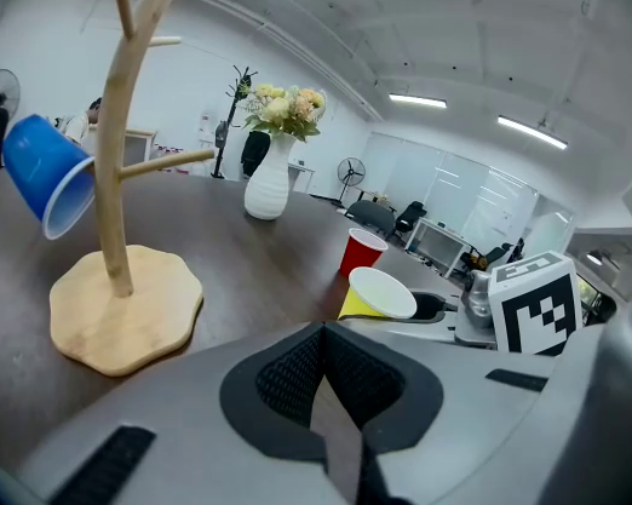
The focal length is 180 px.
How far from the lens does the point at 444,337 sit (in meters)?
0.109

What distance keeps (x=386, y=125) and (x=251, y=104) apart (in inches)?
207.85

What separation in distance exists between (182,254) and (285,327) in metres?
0.166

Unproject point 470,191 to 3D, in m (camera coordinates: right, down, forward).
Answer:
(3.319, -1.226, 3.079)

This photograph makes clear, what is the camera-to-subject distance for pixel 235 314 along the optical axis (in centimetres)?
17.9

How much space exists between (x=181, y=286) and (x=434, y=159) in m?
4.886

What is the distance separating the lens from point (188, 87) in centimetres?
173.0

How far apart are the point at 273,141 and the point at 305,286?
0.306 meters

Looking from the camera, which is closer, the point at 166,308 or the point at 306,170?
the point at 166,308

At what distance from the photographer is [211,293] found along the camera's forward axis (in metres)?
0.187

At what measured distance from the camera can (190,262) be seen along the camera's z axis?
0.212 m

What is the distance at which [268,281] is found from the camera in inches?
9.51

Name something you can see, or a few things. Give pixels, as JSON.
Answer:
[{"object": "wooden mug tree", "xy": [119, 166]}, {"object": "blue cup", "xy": [49, 178]}]

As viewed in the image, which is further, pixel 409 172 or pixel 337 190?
pixel 337 190

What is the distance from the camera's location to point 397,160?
4.024 metres

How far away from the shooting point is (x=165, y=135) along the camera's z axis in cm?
193.9

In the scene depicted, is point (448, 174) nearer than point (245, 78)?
No

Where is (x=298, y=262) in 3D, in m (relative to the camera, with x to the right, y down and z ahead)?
(-0.030, 0.017, 0.310)
